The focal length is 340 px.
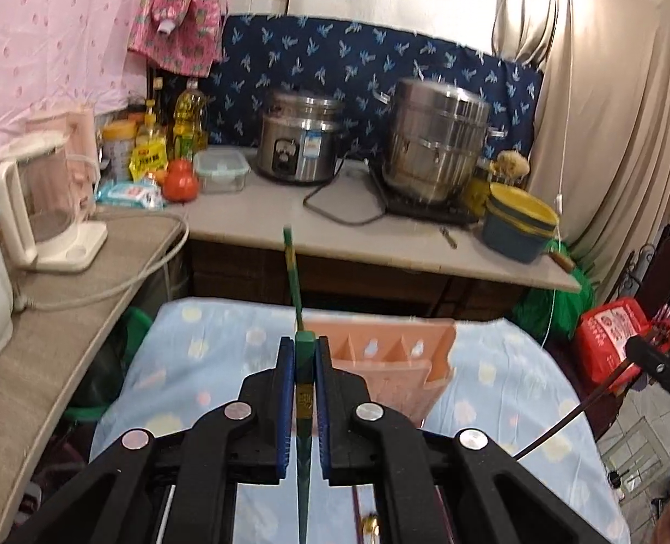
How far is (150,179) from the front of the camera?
0.73m

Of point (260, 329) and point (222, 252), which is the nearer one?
point (260, 329)

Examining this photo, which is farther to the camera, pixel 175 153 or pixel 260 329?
pixel 175 153

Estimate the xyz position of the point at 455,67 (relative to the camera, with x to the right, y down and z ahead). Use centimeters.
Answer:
(44.1, -70.4, 96.3)

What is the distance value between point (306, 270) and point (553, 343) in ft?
2.91

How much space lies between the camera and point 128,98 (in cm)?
79.7

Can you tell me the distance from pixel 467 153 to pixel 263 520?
884 millimetres

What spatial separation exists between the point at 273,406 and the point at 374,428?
2.7 cm

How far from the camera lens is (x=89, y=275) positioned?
0.44 m

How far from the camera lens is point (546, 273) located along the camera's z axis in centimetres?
80.2

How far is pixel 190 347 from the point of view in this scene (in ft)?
1.44

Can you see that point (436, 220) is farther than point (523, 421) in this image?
Yes

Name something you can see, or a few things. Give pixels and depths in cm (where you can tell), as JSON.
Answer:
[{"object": "kettle", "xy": [48, 199], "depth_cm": 39.7}, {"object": "counter", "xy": [358, 231], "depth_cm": 78.0}, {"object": "rice cooker", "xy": [298, 139], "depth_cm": 84.3}, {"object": "steel steamer pot", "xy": [434, 139], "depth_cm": 76.8}, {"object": "blue spotted cloth", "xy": [195, 358], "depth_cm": 42.6}, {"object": "green chopstick", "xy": [293, 275]}]

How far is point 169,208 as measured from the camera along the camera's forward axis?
0.71 meters

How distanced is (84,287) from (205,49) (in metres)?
0.86

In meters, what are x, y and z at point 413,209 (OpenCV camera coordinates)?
(0.210, -0.165, 0.868)

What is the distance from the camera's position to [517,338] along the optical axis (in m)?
0.58

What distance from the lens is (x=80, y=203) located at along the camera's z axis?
53.8 centimetres
